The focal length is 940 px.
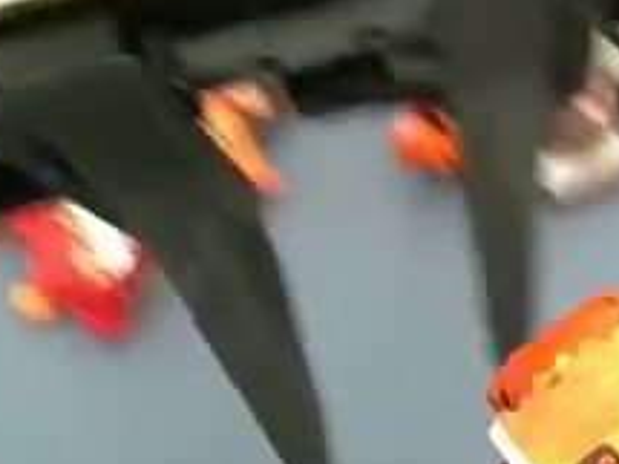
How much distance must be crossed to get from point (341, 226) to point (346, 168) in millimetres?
49

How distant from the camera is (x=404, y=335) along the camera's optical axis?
1.183ft

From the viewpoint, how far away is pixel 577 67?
0.176 meters

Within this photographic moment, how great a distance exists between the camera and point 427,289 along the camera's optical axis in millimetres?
382

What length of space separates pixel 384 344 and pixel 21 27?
211 millimetres

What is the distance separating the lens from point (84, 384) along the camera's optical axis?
356mm

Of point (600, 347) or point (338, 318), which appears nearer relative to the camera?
point (600, 347)

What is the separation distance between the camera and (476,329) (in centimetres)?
36.0

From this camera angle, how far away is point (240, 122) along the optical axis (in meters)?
0.467

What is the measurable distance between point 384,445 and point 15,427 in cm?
12.6

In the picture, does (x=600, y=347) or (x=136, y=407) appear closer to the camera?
(x=600, y=347)

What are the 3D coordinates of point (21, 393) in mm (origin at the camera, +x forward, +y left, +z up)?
(355, 99, -58)

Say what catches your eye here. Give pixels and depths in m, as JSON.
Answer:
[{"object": "orange-red candy", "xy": [597, 410], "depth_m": 0.085}]

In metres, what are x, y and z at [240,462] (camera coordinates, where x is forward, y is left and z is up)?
(0.317, 0.022, -0.077)

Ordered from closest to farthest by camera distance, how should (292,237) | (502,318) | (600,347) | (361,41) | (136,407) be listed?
(600,347) < (502,318) < (361,41) < (136,407) < (292,237)

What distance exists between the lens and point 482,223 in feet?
0.501

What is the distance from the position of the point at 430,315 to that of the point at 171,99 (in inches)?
8.79

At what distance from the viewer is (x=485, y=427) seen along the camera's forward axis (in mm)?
318
